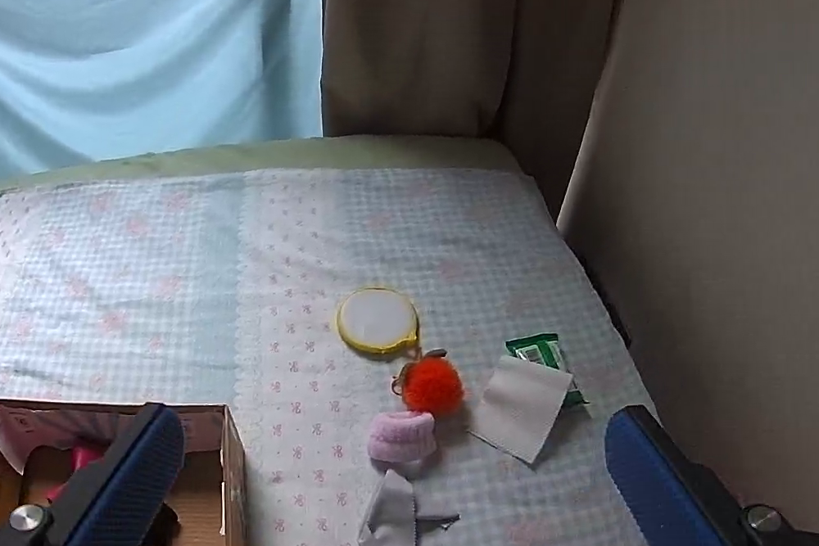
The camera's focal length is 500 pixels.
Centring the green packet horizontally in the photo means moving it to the left.
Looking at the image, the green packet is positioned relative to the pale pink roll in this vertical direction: up.
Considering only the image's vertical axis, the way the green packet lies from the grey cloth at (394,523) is up.
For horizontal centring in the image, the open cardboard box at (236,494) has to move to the right.
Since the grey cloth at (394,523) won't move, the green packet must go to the left in the image to meet it.
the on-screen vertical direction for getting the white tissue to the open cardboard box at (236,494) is down
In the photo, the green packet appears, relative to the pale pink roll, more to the right.
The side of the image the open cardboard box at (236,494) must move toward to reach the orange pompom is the right.
